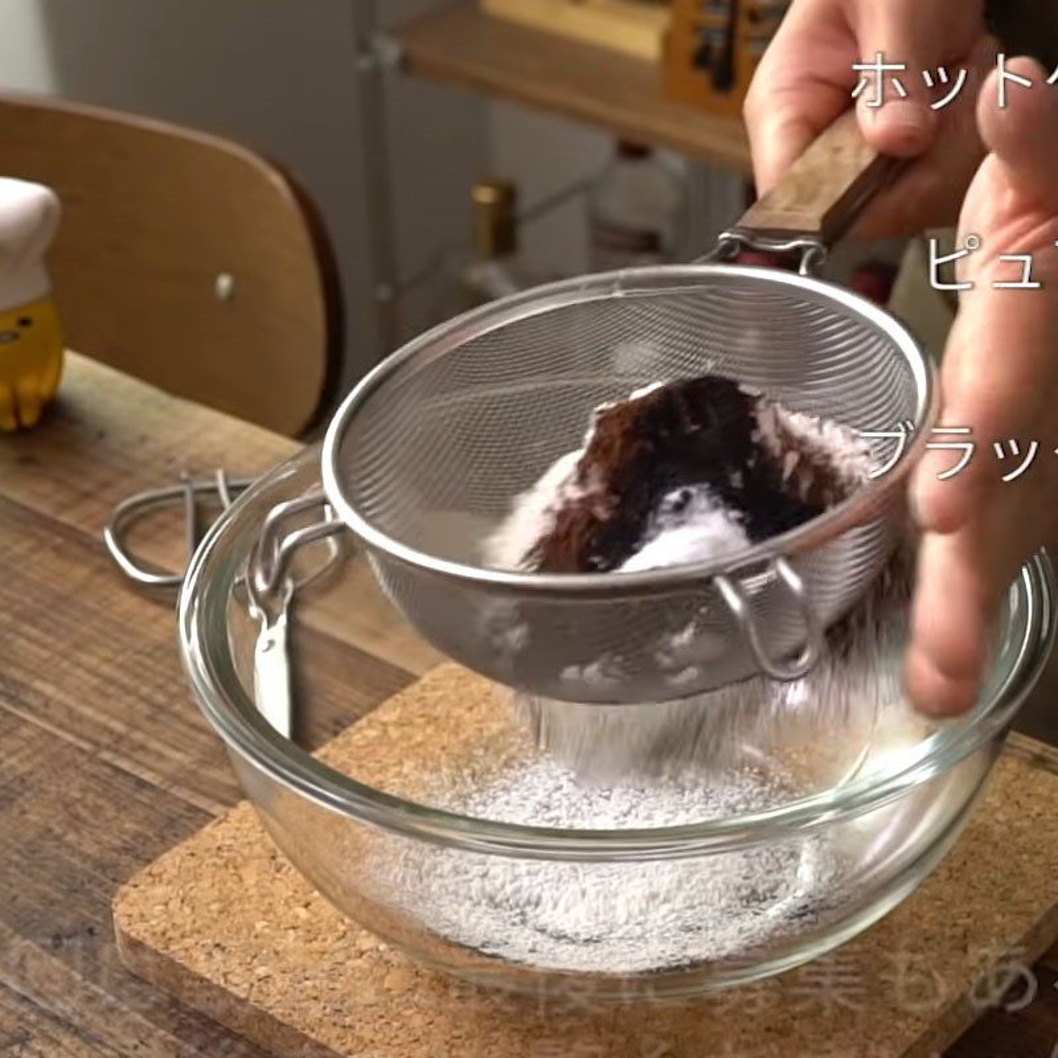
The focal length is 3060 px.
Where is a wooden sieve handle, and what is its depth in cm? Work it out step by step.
Pixel: (821, 188)
Endpoints: (750, 240), (873, 148)
Size in the image = √((873 - 750)² + (240 - 148)²) = 154 px
Actual size ≈ 4.2 cm
Distance = focal length × actual size / size in the image = 3060 × 4.2 / 154 = 83.5 cm
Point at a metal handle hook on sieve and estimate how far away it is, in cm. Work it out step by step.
Pixel: (754, 631)
Endpoints: (722, 574), (807, 672)
Size in the image = √((807 - 722)² + (672 - 574)²) = 130 px
Actual size ≈ 3.1 cm
Distance = focal length × actual size / size in the image = 3060 × 3.1 / 130 = 73.0 cm
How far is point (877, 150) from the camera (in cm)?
86.5
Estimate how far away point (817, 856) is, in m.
0.746
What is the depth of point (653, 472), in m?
0.774
